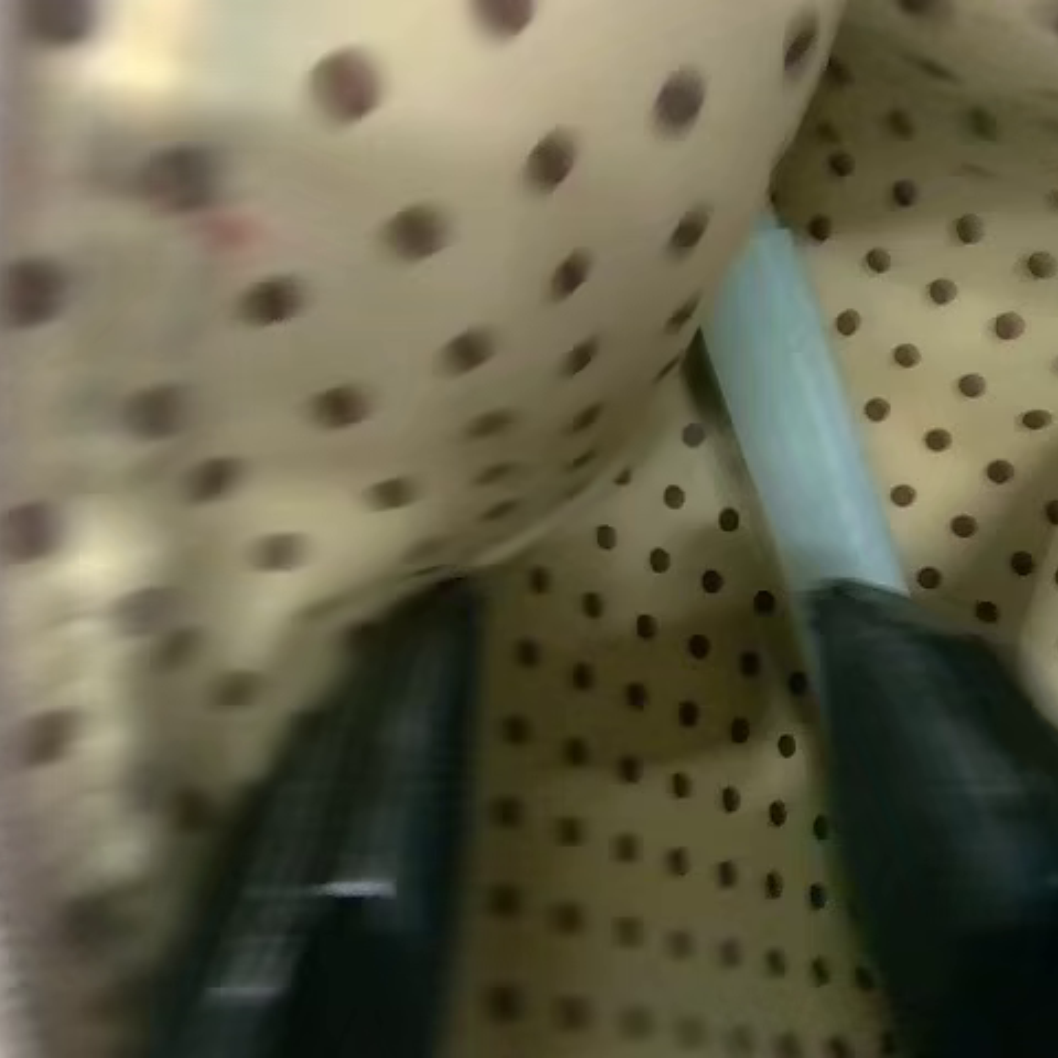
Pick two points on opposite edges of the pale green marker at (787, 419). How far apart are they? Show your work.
True span ≈ 1.4 cm
Opposite edges: (737, 436), (848, 400)
Span in the image = √((848 − 737)² + (436 − 400)²) = 117 px
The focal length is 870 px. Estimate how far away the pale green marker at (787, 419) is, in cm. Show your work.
Depth = focal length × true span ÷ span in the image = 870 × 1.4 ÷ 117 = 10.4 cm
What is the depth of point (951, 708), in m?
0.073
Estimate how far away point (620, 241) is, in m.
0.071
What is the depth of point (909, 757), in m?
0.074
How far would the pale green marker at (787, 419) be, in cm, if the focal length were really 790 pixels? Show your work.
Depth = focal length × true span ÷ span in the image = 790 × 1.4 ÷ 117 = 9.5 cm
